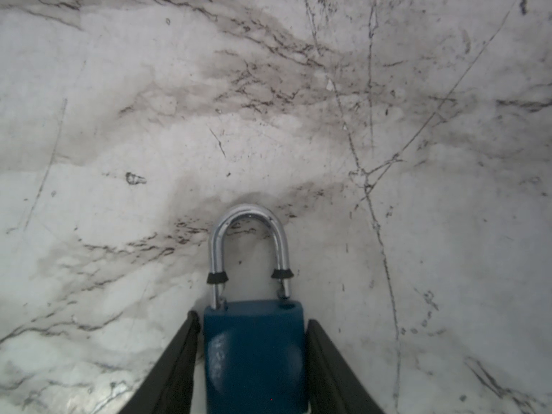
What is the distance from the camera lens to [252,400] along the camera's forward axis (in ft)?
0.28

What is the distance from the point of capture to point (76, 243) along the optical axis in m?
0.09

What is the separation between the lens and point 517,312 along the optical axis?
11.6 centimetres

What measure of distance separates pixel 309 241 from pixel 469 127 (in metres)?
0.09

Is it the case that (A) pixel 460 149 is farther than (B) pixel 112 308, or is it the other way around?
(A) pixel 460 149

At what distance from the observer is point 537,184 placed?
0.12 metres

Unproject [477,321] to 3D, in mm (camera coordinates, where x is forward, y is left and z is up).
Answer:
(114, -85, -45)

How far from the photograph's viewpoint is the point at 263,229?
103 millimetres

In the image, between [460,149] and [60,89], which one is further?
[460,149]

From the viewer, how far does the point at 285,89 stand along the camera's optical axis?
107 mm

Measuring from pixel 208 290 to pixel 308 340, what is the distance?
0.138ft

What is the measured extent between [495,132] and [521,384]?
3.99 inches

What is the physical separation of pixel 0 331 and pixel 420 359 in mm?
170

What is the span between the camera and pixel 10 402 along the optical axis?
0.286 feet

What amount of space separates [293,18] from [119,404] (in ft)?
0.56

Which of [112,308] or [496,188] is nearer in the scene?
[112,308]

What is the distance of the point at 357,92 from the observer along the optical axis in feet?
0.36

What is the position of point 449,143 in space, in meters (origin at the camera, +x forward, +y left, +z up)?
(0.116, -0.078, 0.027)

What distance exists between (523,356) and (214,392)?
0.13 meters

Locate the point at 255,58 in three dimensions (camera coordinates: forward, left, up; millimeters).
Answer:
(106, 10, 63)

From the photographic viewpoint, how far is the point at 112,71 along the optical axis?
0.10 metres
